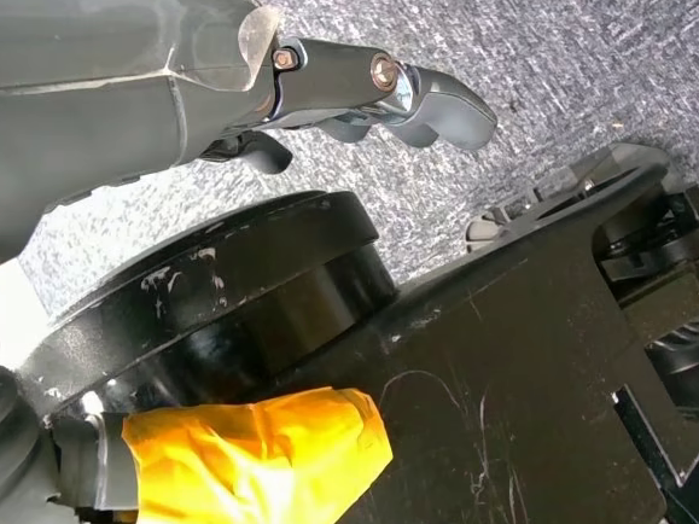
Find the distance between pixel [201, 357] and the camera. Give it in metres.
Around 0.136 metres

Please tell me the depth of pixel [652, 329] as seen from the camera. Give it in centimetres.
Around 21.8 centimetres

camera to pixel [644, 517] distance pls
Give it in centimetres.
Around 18.5 centimetres

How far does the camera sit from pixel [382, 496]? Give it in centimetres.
Around 13.9 centimetres

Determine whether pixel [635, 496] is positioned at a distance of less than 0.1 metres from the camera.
No

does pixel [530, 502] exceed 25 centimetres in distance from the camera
No

